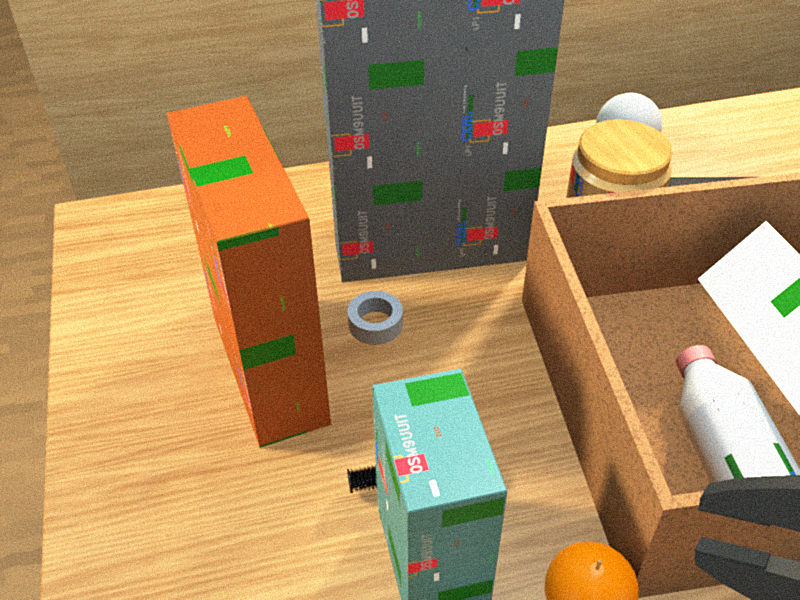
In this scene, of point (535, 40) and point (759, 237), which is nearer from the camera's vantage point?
point (535, 40)

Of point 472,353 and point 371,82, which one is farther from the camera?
point 472,353

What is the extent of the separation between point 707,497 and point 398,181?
0.41 meters

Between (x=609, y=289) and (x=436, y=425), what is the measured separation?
0.34m

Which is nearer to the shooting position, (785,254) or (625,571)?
(625,571)

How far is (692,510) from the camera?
1.787ft

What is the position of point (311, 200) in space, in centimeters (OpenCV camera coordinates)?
(-9.4, -10.6, 93.8)

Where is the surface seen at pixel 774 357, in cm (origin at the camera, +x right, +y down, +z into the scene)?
(28.6, 4.4, 67.3)

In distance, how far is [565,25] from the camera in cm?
113.4

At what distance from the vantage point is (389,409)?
0.55 meters

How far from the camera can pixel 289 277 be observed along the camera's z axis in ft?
1.97

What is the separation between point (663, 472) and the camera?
2.278 ft

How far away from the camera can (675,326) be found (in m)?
0.80

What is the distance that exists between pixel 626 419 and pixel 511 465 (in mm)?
142

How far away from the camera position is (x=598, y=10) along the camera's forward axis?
1131mm

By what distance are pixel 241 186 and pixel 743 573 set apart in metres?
0.38

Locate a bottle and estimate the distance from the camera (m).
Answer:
(728, 421), 0.657 m

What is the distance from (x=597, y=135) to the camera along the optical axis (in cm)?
78.8
